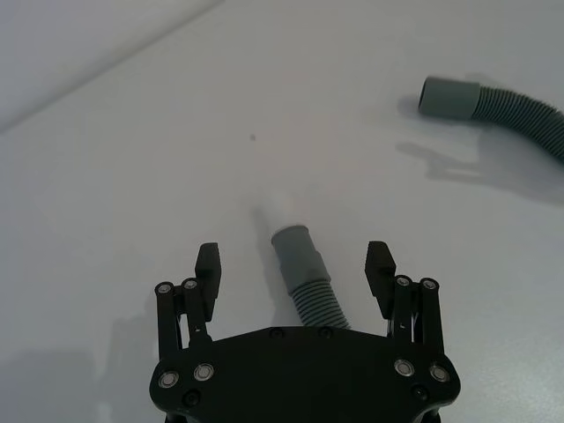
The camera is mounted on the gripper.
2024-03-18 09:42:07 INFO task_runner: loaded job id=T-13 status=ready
Q1. Range to the smooth collar near (294, 250) (centimetres)?
A1. 21 centimetres.

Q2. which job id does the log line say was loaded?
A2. the log says job T-13 was loaded.

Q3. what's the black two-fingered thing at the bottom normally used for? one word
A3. gripping

Q4. Is pixel (230, 79) or pixel (159, 185) the nearer one?
A4. Pixel (159, 185).

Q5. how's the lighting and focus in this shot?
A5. the light is soft and a bit dim, and the picture is slightly blurry.

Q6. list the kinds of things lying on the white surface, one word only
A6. hoses

